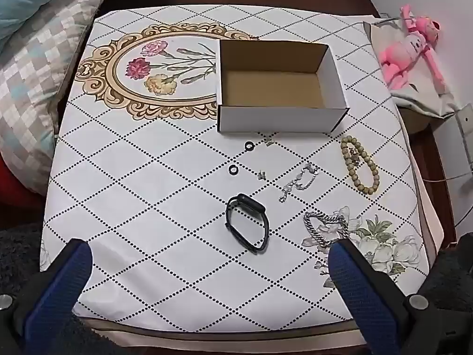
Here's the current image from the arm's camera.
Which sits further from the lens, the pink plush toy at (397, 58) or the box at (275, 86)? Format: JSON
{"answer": "pink plush toy"}
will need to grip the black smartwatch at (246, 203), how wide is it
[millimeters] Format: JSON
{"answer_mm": 73}
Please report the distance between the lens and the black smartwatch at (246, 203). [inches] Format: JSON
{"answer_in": 14.2}
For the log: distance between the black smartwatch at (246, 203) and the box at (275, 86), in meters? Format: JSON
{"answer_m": 0.197}
